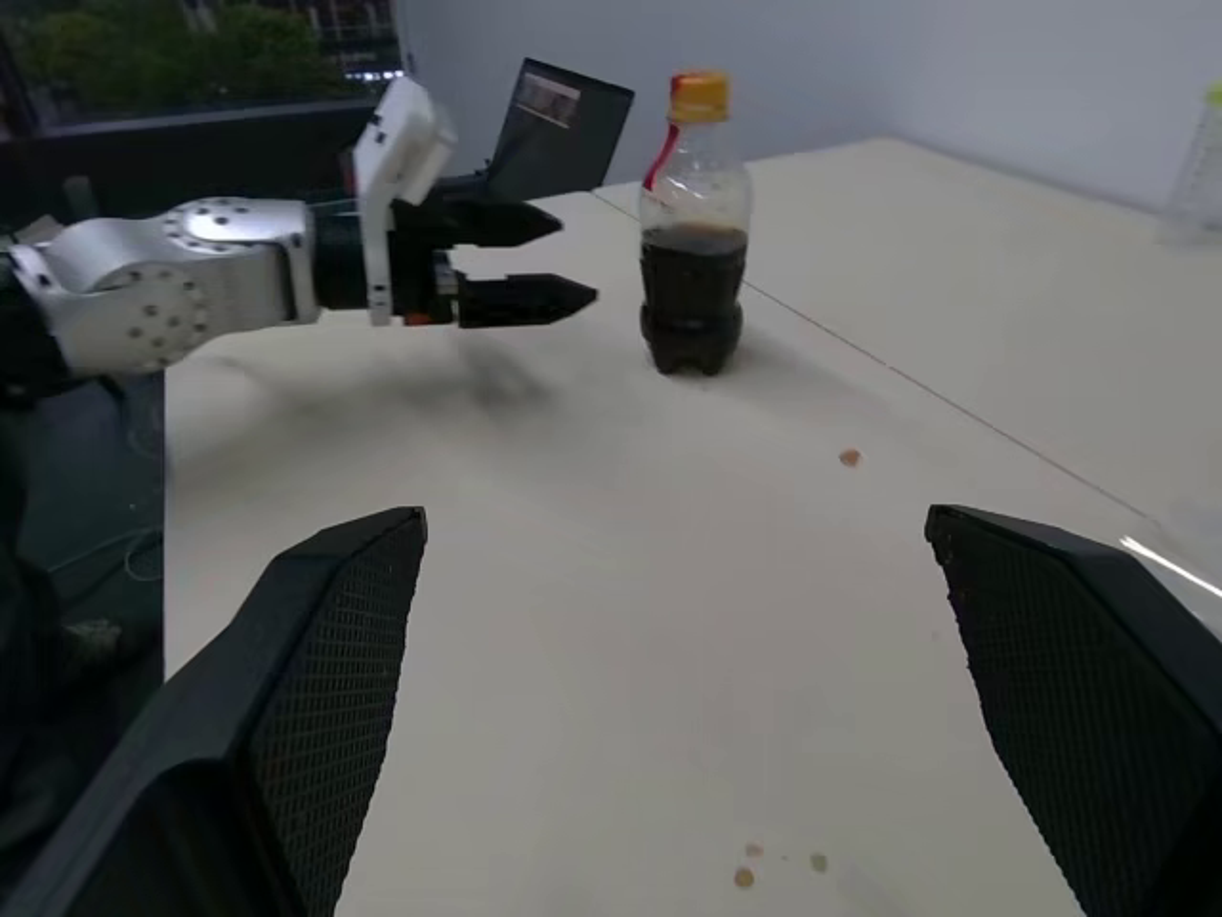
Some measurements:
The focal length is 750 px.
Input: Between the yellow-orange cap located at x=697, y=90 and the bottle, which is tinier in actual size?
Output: the yellow-orange cap
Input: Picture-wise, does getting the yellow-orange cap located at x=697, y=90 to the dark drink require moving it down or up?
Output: down
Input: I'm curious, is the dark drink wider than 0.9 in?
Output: yes
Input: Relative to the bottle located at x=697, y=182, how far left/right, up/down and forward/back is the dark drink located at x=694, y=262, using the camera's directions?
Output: left: 0.0 in, down: 1.5 in and forward: 0.4 in
